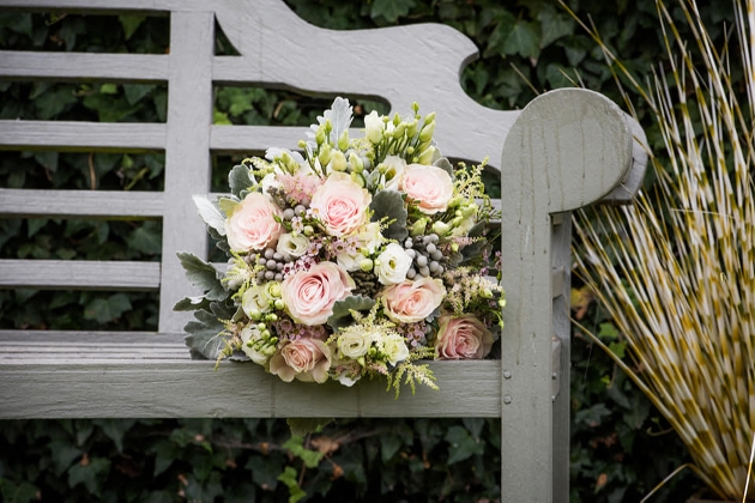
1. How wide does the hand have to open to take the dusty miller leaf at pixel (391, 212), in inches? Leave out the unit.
1.3
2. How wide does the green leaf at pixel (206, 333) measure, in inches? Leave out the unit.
1.6
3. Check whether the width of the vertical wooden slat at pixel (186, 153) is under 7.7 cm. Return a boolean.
True
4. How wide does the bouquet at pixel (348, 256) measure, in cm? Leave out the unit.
31.4
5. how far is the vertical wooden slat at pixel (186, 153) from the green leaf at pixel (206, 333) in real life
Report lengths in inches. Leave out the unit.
17.0
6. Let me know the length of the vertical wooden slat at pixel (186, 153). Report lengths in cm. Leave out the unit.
41.6
